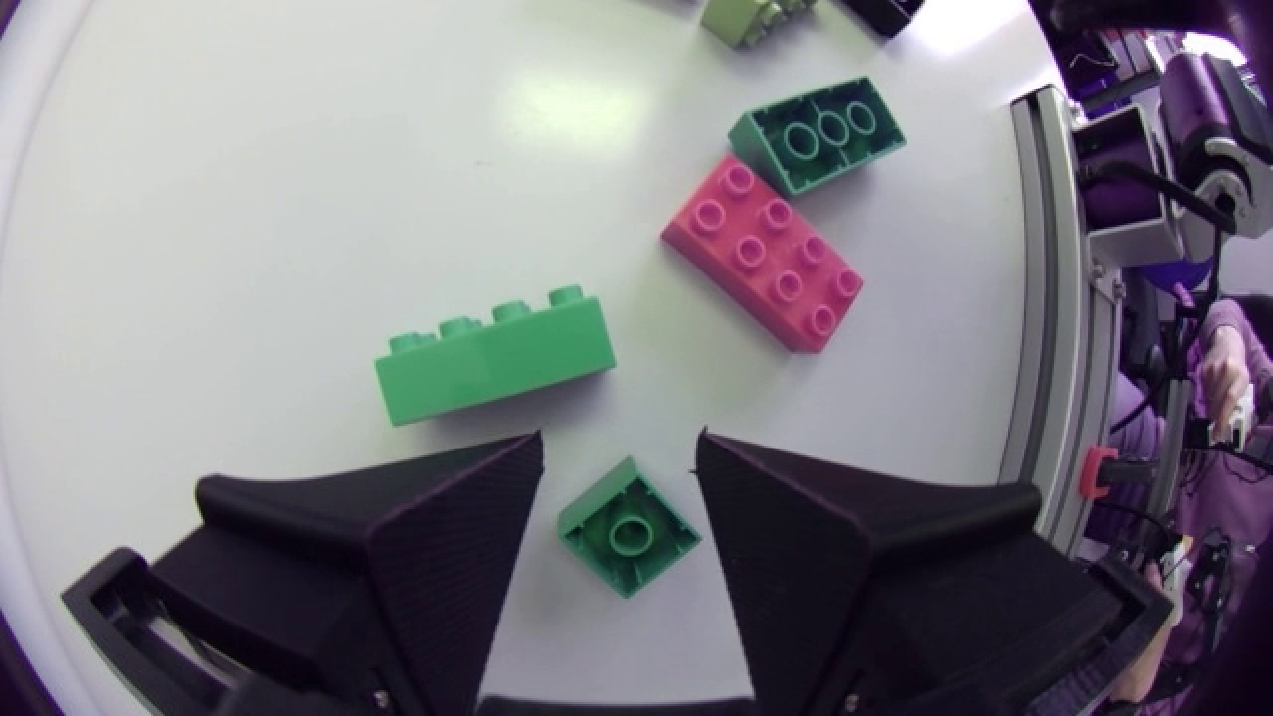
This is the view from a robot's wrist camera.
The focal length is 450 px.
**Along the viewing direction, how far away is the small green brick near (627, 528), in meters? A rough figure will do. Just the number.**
0.13

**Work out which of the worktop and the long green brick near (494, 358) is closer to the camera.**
long green brick

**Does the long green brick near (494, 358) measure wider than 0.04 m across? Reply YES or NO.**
NO

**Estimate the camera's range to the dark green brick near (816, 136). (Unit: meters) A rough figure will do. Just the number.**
0.14

